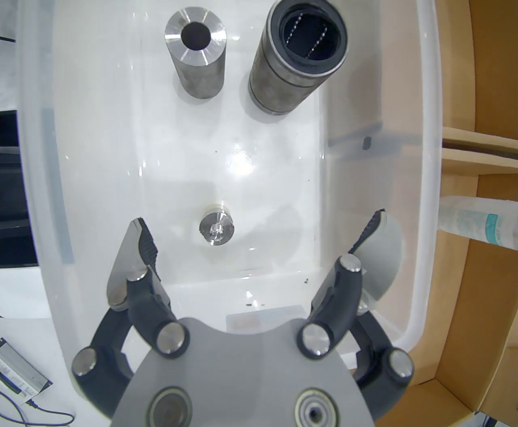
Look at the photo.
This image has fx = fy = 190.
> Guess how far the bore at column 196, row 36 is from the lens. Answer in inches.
Roughly 4.7 inches from the viewpoint.
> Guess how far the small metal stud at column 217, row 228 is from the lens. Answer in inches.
Roughly 5.3 inches from the viewpoint.
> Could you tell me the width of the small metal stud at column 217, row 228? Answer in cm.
Roughly 2.4 centimeters.
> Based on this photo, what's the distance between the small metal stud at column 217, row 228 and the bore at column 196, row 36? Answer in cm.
Just about 12.7 centimeters.
